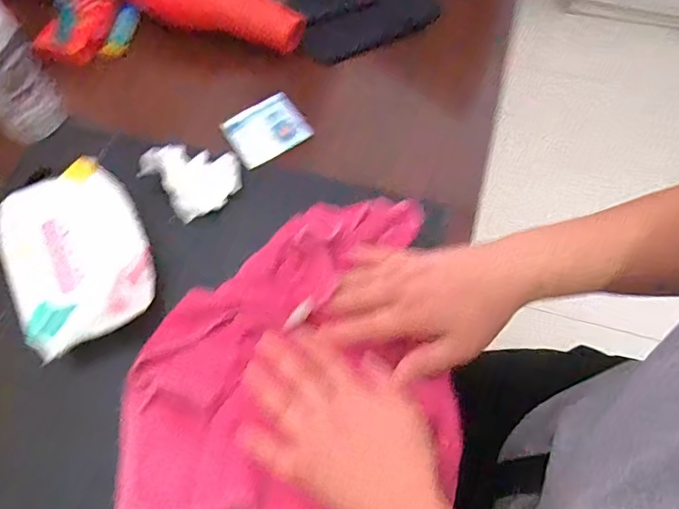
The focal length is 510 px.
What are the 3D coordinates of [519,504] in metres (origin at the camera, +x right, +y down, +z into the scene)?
(0.162, 0.226, 0.462)

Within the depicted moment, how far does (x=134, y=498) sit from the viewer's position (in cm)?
37.8

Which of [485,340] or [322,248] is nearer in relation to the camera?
[485,340]

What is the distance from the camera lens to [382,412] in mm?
394

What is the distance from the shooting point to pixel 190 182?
494 mm

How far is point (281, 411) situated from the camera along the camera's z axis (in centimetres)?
40.1

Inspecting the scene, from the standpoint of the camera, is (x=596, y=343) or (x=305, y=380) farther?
(x=596, y=343)

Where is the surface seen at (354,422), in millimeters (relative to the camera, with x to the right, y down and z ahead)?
(12, 130, 393)

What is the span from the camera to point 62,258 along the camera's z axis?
456mm

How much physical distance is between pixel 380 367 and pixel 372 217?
142 mm

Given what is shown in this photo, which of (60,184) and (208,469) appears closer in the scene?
(208,469)

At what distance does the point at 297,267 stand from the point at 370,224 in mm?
81

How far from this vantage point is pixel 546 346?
0.662m

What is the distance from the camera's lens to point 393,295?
16.48 inches

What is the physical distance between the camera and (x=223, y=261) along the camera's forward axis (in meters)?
0.543

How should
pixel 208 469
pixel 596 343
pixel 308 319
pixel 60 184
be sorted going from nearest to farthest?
pixel 208 469 < pixel 308 319 < pixel 60 184 < pixel 596 343

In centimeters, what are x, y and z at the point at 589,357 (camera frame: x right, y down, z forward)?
(31.9, 13.1, 65.0)

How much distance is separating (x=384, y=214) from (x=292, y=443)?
0.709ft

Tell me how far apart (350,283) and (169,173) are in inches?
8.08

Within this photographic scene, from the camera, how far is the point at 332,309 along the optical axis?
429 millimetres

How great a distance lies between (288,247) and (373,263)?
7.7 centimetres

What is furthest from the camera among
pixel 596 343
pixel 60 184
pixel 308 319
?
pixel 596 343

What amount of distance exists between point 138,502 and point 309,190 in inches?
12.51
